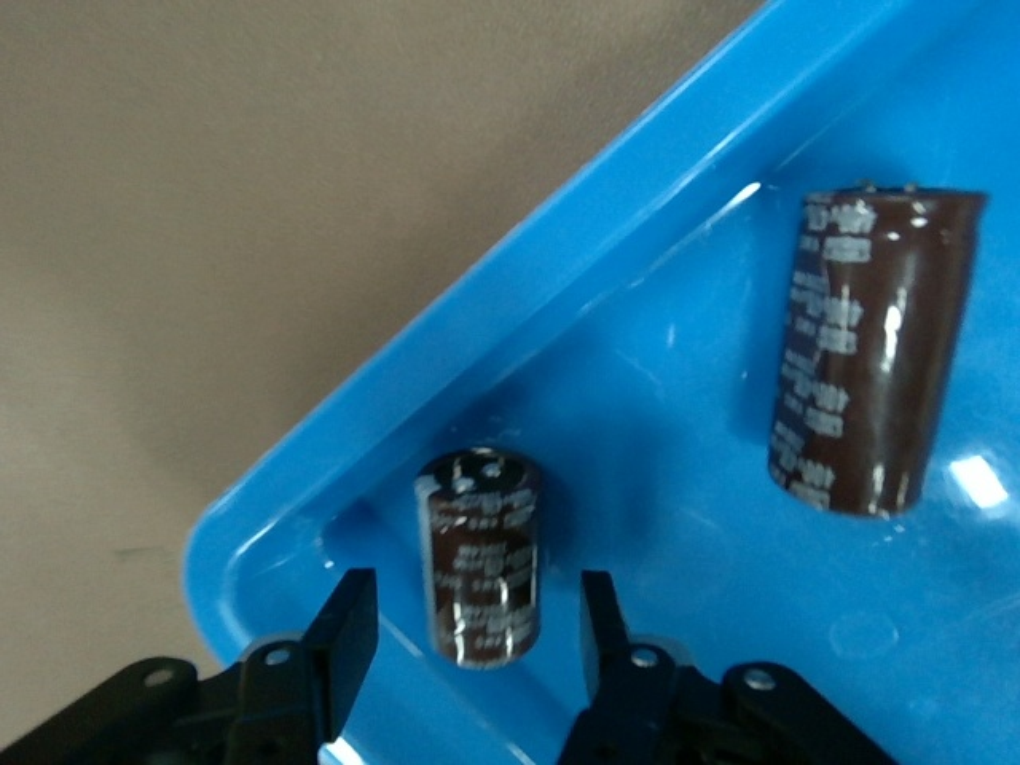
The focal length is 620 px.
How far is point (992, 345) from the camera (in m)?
0.133
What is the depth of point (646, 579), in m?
0.166
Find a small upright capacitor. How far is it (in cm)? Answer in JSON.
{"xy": [478, 558], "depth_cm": 13.5}
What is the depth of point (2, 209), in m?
0.164
